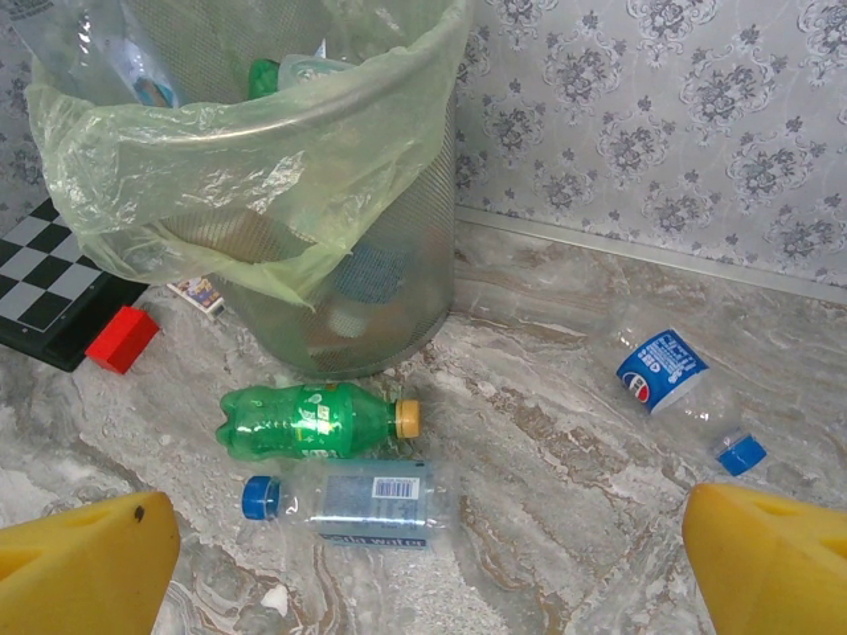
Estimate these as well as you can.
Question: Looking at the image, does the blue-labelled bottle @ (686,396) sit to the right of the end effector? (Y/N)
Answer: Y.

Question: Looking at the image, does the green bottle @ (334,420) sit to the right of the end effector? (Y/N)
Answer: N.

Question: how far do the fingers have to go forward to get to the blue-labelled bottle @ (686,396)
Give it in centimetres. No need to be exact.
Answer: 26 cm.

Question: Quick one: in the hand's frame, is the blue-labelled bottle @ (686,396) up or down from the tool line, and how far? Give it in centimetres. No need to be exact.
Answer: Down 15 cm.

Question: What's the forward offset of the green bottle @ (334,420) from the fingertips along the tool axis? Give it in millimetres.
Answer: 255 mm.

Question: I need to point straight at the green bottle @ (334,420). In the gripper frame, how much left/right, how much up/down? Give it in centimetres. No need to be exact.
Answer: Left 7 cm and down 17 cm.

